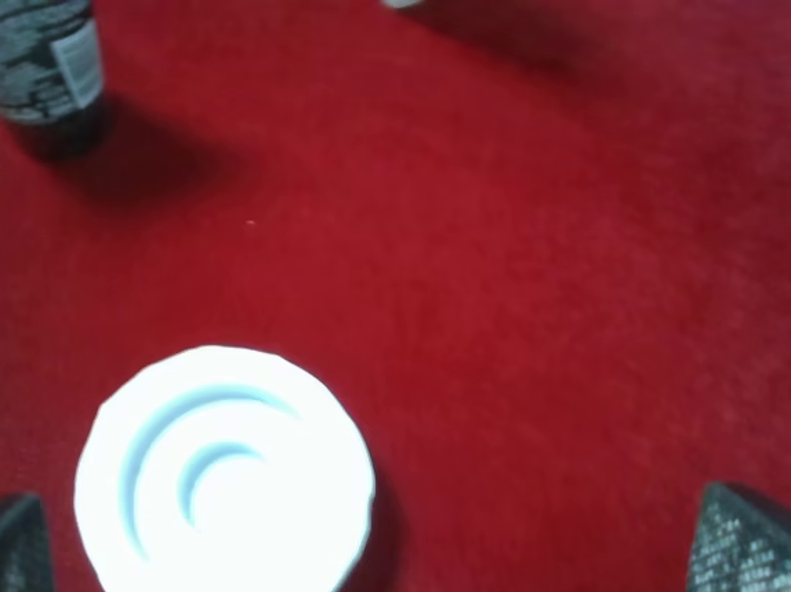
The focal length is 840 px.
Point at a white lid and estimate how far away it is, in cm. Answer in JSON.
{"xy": [225, 472], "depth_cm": 31.6}
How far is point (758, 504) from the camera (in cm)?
11.1
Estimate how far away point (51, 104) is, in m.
0.334
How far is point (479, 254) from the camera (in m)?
0.373
